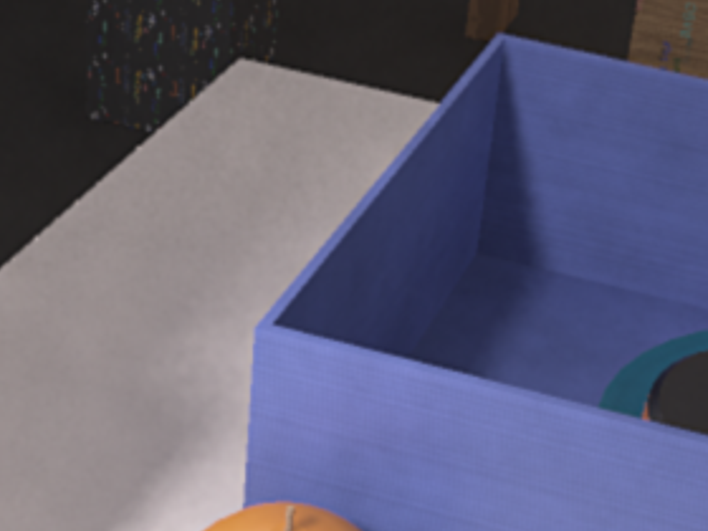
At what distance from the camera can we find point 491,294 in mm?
877

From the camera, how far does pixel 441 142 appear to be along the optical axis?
78.3cm

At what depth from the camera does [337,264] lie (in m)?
0.672

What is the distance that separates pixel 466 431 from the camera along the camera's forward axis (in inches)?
23.59

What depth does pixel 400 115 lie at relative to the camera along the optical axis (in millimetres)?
1057

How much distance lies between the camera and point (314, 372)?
610 mm

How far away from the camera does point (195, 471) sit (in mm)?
739

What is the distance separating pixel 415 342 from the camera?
32.62 inches

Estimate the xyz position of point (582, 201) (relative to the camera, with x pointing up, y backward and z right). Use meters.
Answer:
(0.032, -0.879, 0.112)

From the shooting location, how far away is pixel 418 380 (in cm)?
59.7
